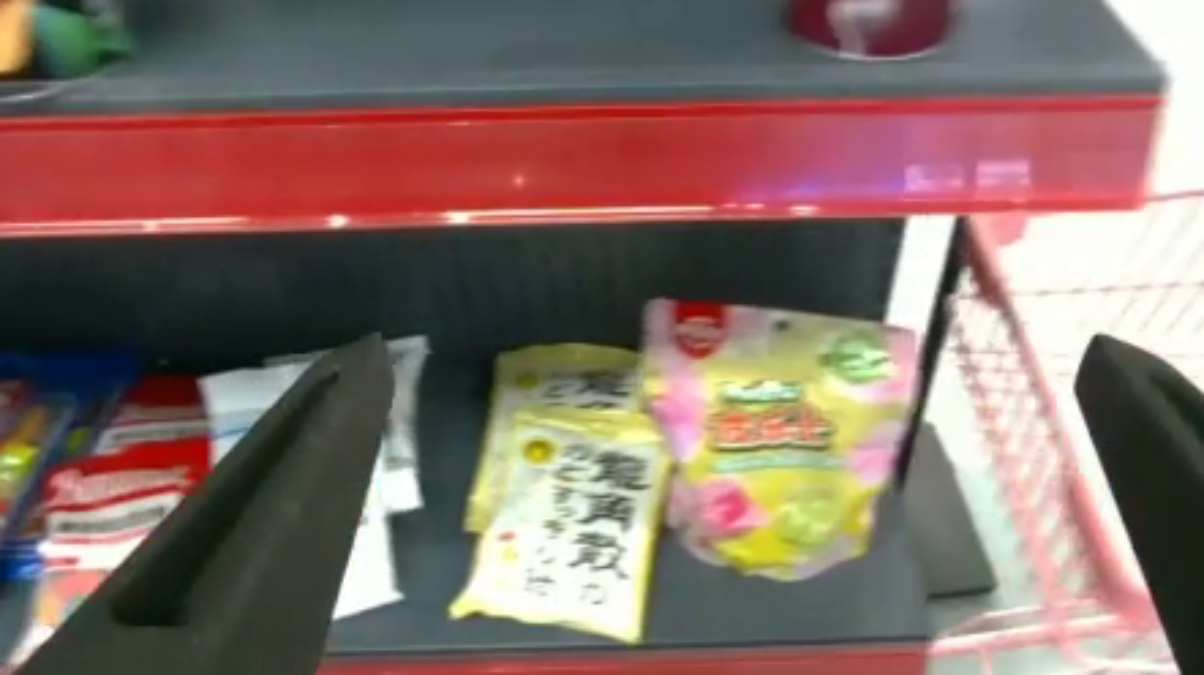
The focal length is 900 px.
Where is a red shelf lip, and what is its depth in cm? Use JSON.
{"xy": [807, 156], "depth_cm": 31.5}
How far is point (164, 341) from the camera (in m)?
0.782
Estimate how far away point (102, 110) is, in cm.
30.7
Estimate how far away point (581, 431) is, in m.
0.705
